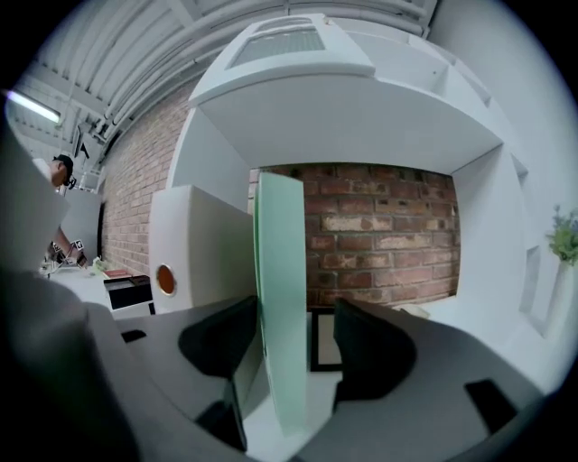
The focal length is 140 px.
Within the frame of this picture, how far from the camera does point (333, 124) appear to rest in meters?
0.221

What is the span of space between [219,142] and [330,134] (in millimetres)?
239

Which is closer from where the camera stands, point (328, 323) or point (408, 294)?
point (328, 323)

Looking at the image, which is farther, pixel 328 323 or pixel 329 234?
pixel 329 234

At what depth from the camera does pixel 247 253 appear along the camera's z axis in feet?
0.644

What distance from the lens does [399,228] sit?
377mm

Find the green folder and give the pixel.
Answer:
[280,298]

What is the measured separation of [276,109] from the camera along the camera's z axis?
0.631 ft

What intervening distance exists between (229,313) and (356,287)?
1.372ft

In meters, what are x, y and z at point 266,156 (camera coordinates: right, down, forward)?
(-0.069, -0.204, 0.337)

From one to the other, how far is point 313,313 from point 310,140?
420mm

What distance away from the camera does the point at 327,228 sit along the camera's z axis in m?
0.413

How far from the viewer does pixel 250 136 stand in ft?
0.846

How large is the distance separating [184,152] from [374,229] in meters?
0.494

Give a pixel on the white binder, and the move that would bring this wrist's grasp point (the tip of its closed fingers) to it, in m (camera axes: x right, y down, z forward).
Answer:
[195, 253], offset (-0.074, -0.036, -0.008)

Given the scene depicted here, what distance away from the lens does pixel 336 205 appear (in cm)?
41.3

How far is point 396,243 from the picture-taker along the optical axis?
377 millimetres

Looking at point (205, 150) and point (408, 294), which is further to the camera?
point (408, 294)

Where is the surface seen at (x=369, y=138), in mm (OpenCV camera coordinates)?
(173, -210, 246)
